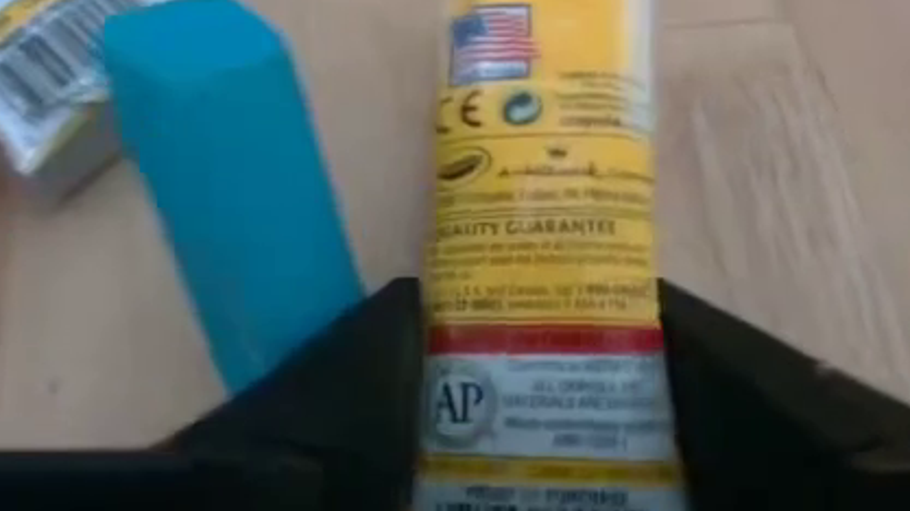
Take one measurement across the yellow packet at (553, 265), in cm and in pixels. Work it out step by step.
True size ≈ 2.7 cm
Opposite edges: (426, 265), (653, 265)
Size in the image = 653 - 426 = 227 px
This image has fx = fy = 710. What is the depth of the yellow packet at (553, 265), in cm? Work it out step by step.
Depth = focal length · true size / size in the image = 710 · 2.7 / 227 = 8.4 cm
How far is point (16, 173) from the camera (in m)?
0.11
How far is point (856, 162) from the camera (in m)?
0.12
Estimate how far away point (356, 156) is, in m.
0.11
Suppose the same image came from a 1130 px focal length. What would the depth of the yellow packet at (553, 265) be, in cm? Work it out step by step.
Depth = focal length · true size / size in the image = 1130 · 2.7 / 227 = 13.4 cm
